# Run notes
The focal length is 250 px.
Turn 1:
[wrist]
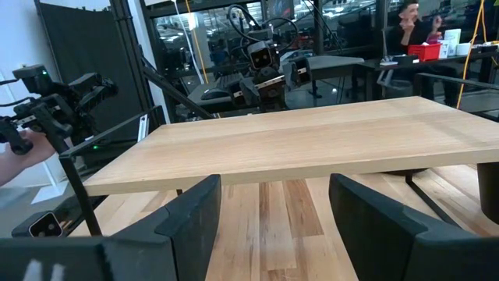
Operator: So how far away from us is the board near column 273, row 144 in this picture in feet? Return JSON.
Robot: {"estimate_ft": 0.9}
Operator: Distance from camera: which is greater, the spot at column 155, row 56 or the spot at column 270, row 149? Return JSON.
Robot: {"estimate": "spot at column 155, row 56"}
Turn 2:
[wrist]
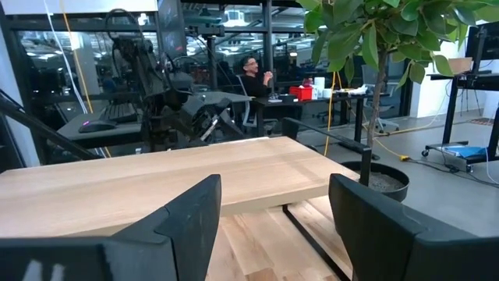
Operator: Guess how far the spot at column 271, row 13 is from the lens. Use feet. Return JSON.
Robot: {"estimate_ft": 12.6}
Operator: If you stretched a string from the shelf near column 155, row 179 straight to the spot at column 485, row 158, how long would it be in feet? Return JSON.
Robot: {"estimate_ft": 12.1}
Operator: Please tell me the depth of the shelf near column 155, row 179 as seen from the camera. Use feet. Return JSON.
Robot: {"estimate_ft": 0.9}
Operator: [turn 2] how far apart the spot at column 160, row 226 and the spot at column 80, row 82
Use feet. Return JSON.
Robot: {"estimate_ft": 13.2}
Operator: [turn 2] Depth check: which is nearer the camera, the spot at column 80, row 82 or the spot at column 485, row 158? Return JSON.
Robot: {"estimate": "spot at column 485, row 158"}
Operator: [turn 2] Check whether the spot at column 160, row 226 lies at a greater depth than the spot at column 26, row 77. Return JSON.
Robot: {"estimate": false}
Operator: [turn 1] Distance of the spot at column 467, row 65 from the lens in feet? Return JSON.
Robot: {"estimate_ft": 7.6}
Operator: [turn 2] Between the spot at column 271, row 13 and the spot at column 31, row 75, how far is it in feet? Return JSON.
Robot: {"estimate_ft": 10.9}
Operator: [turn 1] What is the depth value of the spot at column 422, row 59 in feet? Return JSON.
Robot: {"estimate_ft": 7.6}
